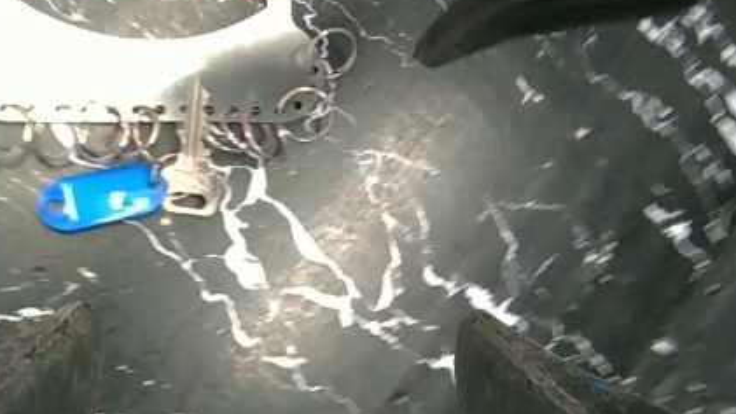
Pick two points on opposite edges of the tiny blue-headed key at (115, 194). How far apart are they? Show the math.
Real size ~ 5.0 cm
Opposite edges: (40, 210), (165, 185)
Apparent size = sqrt((165 - 40)**2 + (210 - 185)**2) = 127 px
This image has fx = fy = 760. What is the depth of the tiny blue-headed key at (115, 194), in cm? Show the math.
Depth = focal length * real size / apparent size = 760 * 5.0 / 127 = 29.9 cm
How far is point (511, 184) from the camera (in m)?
0.35
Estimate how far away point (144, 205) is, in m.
0.30
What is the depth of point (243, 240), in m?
0.32
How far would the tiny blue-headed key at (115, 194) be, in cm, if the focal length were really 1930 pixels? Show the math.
Depth = focal length * real size / apparent size = 1930 * 5.0 / 127 = 76.0 cm
